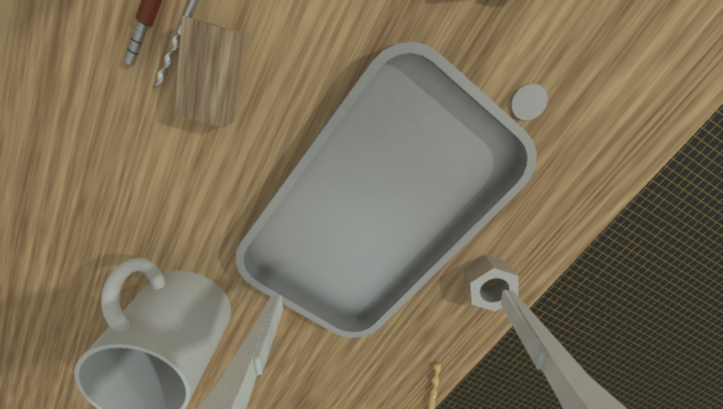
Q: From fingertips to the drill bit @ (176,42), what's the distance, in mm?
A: around 212mm
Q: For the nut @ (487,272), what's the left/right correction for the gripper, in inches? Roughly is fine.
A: right: 3in
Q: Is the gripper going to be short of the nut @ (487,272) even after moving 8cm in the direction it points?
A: yep
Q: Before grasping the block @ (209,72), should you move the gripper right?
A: nope
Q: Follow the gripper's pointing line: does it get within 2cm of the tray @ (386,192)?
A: yep
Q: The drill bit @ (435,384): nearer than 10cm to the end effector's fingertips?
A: nope
